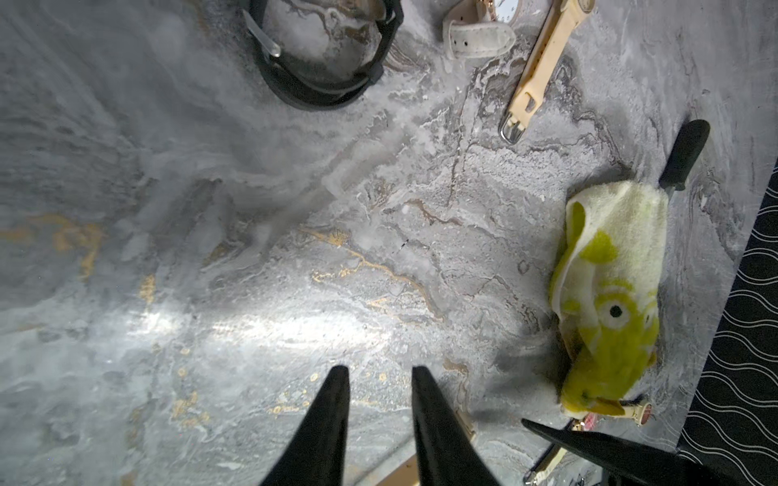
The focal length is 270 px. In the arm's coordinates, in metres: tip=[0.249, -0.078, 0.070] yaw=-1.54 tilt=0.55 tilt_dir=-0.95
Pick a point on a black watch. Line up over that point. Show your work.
Black watch: pixel (328, 54)
Going straight down, the gripper lands at: (332, 308)
Error right in the picture ~ 0.003 m
Error up in the picture ~ 0.120 m
Picture right, in the arm's axes = (cos(yaw), sin(yaw)) = (cos(-1.54), sin(-1.54)) = (0.031, -1.000)
Picture up, in the arm's axes = (-sin(yaw), cos(yaw)) = (1.000, 0.031)
Move = error right * picture right + error up * picture up = 0.003 * (0.031, -1.000) + 0.120 * (1.000, 0.031) = (0.120, 0.001) m
New position = tip + move = (0.249, -0.078) + (0.120, 0.001) = (0.369, -0.077) m
Length of the move = sqrt(0.120**2 + 0.001**2) = 0.120 m
Lined up to begin with (within 0.02 m)? 0.120 >= 0.02, so no
